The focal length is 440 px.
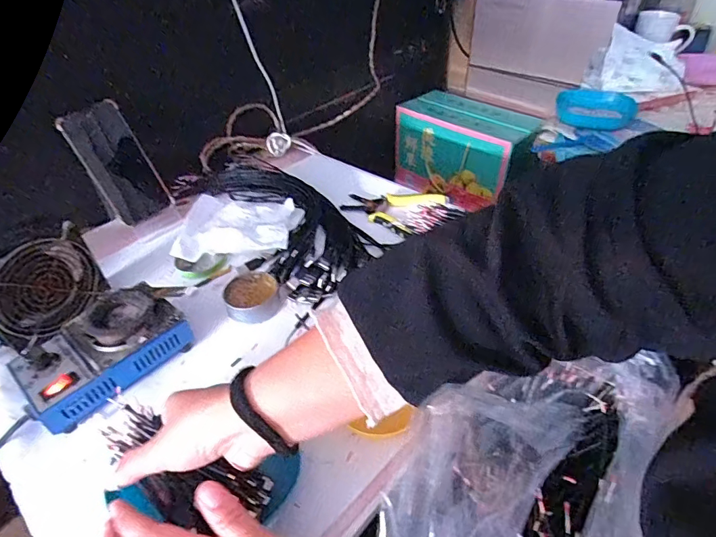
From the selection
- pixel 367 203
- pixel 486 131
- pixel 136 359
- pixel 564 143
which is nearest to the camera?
pixel 136 359

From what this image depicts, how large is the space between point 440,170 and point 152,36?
2.249ft

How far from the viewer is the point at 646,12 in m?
0.94

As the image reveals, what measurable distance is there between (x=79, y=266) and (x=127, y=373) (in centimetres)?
16.3

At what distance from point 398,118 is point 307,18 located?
32.0cm

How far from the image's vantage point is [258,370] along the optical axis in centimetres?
28.7

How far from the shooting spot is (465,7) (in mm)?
1050

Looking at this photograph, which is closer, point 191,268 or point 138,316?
point 138,316

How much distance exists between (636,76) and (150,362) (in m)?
0.97

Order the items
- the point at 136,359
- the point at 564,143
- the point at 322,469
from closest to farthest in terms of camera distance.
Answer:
the point at 322,469 < the point at 136,359 < the point at 564,143

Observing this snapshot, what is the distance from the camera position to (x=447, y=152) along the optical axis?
105.8 centimetres

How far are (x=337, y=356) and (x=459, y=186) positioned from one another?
0.89 meters

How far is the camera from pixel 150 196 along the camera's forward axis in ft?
2.15

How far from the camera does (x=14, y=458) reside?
399mm

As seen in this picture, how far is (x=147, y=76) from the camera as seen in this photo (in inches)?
27.53

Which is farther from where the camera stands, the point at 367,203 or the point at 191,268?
the point at 367,203

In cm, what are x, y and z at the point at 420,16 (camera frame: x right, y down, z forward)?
(15.6, -62.8, 109.0)

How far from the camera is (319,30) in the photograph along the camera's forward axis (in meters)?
0.89

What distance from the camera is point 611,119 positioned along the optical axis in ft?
2.57

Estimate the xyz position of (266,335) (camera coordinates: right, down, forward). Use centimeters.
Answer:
(-10.3, 7.6, 49.4)

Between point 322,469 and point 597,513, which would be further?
point 322,469

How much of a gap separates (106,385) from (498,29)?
1.11m

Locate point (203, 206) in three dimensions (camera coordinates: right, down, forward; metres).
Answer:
(-0.227, -0.091, 0.642)
